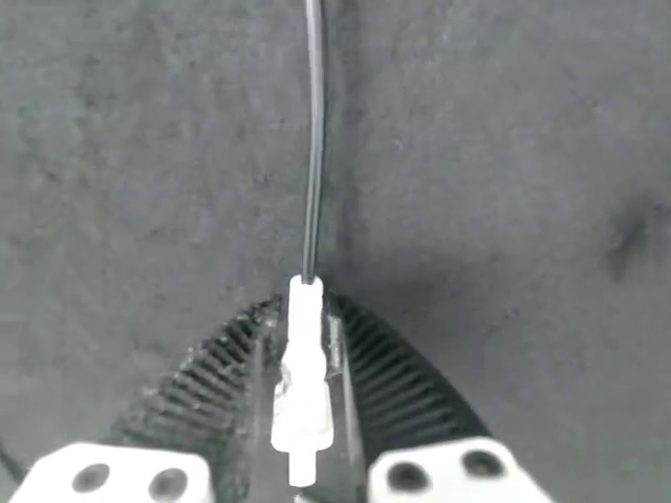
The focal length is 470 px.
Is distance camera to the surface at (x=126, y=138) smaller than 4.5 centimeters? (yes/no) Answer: no
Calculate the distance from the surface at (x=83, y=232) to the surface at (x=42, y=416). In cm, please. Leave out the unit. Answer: 7.3
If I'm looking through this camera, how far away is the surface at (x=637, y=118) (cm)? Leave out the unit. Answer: 10.3
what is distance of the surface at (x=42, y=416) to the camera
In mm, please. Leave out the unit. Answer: 153
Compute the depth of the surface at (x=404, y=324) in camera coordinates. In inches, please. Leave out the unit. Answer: 5.2
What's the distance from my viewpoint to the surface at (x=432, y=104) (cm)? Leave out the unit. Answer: 10.3
